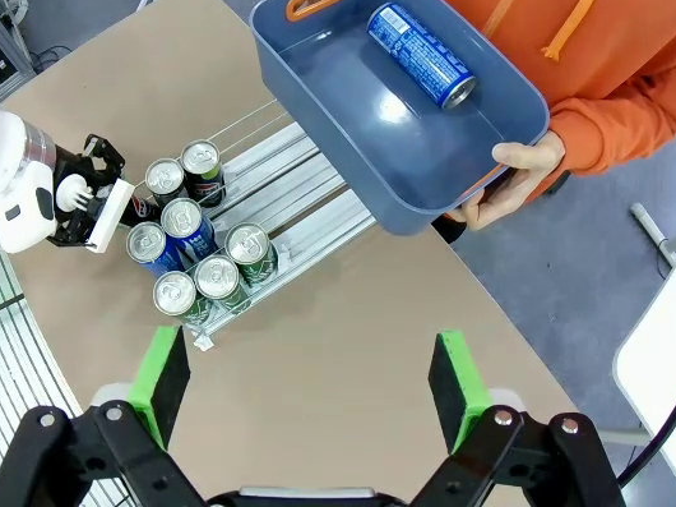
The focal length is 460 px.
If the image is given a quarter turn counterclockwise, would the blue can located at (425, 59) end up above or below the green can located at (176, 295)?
above
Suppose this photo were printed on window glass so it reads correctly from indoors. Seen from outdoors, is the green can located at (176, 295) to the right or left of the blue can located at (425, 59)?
right
